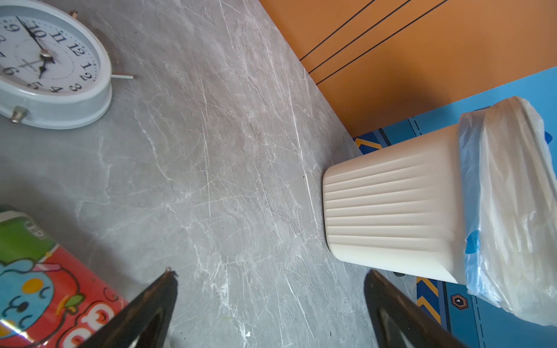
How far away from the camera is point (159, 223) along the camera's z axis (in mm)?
219

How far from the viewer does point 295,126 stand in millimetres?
417

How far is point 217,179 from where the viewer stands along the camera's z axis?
0.904 ft

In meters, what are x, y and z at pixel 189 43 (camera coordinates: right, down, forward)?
(-0.120, -0.173, 0.287)

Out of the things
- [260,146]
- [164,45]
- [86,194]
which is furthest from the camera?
[260,146]

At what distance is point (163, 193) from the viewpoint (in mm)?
228

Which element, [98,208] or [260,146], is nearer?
[98,208]

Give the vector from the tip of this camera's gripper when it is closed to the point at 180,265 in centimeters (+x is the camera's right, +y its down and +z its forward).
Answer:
(-10.4, 5.1, 13.1)

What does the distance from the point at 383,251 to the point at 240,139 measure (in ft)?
0.943

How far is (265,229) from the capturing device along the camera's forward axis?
31.5cm

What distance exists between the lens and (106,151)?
0.658 ft

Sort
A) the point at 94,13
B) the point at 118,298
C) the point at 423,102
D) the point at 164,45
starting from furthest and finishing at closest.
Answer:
the point at 423,102 → the point at 164,45 → the point at 94,13 → the point at 118,298

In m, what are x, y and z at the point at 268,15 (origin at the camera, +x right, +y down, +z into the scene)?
(-0.006, -0.326, 0.439)

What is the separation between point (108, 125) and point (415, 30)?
52.2cm

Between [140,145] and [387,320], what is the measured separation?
0.256 metres

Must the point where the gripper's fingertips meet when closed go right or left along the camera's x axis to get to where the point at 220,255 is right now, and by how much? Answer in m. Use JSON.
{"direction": "left", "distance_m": 0.067}

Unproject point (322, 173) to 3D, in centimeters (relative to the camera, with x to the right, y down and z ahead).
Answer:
(11.7, 0.7, 45.1)

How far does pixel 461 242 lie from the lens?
24.3 cm

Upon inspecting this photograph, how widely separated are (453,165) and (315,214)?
0.230m

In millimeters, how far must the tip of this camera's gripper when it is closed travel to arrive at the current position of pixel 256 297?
223

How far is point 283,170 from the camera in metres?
0.368

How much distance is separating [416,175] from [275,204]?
220 millimetres

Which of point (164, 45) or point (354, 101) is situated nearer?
point (164, 45)

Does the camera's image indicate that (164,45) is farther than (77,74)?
Yes

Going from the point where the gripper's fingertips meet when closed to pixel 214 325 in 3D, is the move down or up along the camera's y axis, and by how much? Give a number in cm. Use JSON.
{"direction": "down", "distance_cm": 12.6}

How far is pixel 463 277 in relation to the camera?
0.798ft

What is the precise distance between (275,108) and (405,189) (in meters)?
0.259
